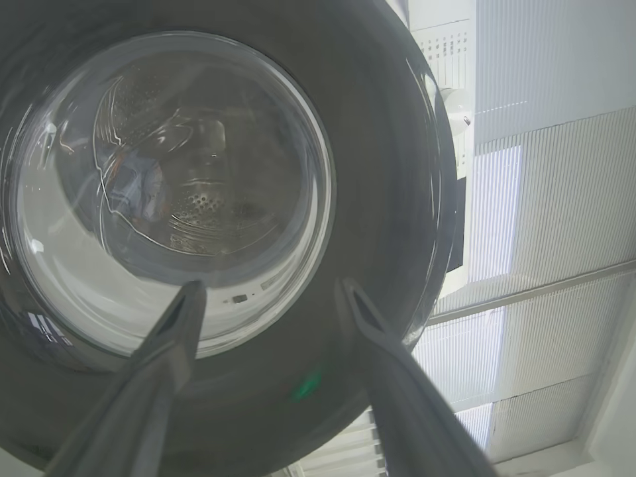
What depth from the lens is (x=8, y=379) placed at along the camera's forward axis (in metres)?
0.193

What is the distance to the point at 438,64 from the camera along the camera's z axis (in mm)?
368

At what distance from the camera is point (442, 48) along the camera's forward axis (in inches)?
14.10

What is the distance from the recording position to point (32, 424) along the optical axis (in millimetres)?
187
